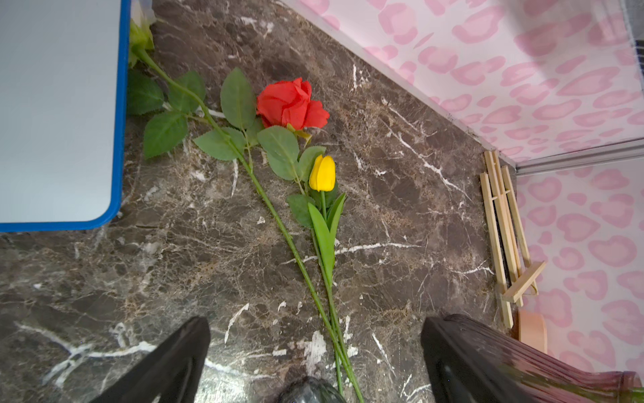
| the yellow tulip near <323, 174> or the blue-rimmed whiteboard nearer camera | The blue-rimmed whiteboard |
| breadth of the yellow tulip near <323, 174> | 3 cm |
